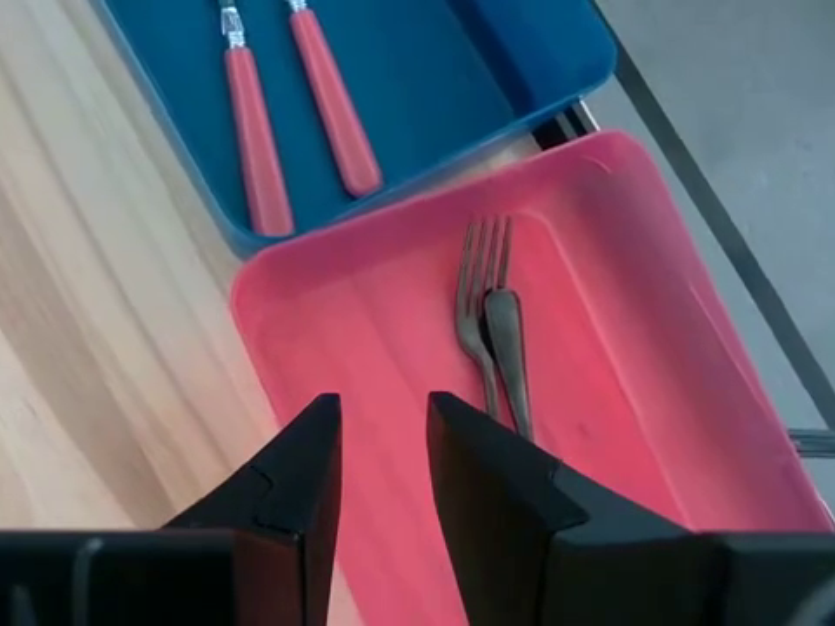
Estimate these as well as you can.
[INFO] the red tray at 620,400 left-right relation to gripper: right
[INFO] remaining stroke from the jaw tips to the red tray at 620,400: 0.16 m
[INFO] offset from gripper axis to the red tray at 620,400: 0.13 m to the right; 0.08 m down
